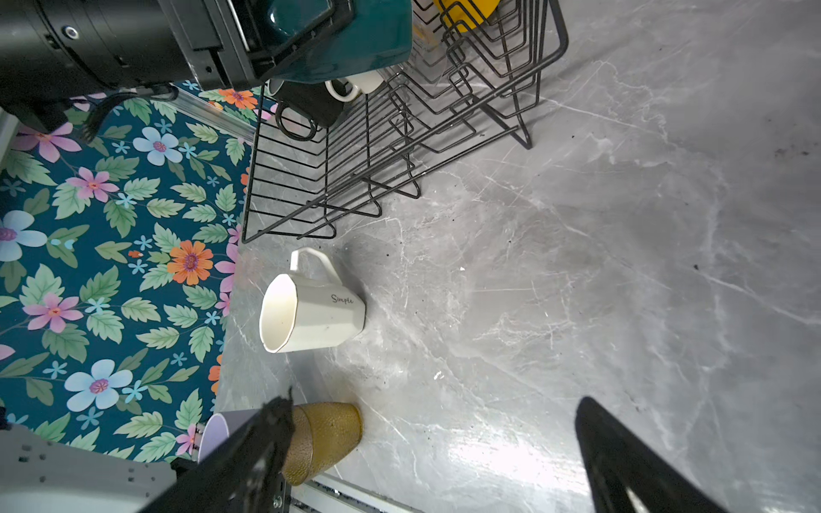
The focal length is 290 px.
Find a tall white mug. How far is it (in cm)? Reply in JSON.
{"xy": [312, 316], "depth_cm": 32.5}
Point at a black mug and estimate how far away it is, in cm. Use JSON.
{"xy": [309, 98], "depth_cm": 46.4}
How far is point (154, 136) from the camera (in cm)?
70.6
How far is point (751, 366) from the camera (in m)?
0.18
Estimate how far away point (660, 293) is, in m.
0.22
